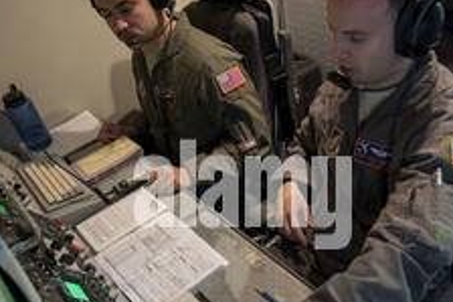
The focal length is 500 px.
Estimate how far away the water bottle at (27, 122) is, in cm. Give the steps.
Edges: (7, 88), (45, 152)
Physical size ≈ 27.3 cm
Apparent size = √((45 - 7)² + (152 - 88)²) = 74 px
Depth = focal length · physical size / apparent size = 500 · 27.3 / 74 = 184.5 cm
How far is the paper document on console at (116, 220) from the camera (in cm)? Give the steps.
Edges: (86, 244), (160, 198)
Physical size ≈ 23.2 cm
Apparent size = √((160 - 86)² + (244 - 198)²) = 87 px
Depth = focal length · physical size / apparent size = 500 · 23.2 / 87 = 133.3 cm
